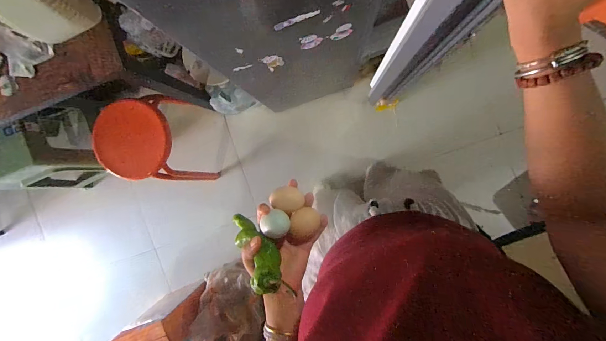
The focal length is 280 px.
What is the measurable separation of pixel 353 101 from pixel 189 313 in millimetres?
1176

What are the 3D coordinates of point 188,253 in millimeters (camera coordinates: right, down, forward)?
(-645, 468, 1603)

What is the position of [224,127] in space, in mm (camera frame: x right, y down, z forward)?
(-387, -210, 1404)

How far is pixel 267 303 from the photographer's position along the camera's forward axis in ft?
1.352

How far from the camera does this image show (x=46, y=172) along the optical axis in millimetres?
1161

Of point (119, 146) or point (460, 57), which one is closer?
point (119, 146)

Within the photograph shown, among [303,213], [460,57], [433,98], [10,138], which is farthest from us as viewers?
[433,98]

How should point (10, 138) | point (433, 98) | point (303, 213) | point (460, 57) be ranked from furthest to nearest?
point (433, 98) > point (460, 57) > point (10, 138) > point (303, 213)

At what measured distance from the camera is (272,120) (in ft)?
4.578

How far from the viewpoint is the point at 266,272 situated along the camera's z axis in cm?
33.7

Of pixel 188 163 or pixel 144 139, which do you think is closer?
pixel 144 139

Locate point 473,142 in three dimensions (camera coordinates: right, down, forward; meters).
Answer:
(0.799, -0.129, 1.331)

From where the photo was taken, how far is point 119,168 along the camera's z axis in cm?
100.8

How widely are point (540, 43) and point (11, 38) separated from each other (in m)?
0.978

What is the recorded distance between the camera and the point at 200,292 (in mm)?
1265

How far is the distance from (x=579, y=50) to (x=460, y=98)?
45.03 inches

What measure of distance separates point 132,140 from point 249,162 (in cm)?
54.0

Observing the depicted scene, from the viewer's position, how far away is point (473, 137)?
132.9cm

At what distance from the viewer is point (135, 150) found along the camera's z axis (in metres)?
1.015

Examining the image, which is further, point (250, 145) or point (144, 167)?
point (250, 145)

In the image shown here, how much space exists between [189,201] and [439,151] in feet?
4.476

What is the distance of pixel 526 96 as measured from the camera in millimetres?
311

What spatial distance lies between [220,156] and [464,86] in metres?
1.189
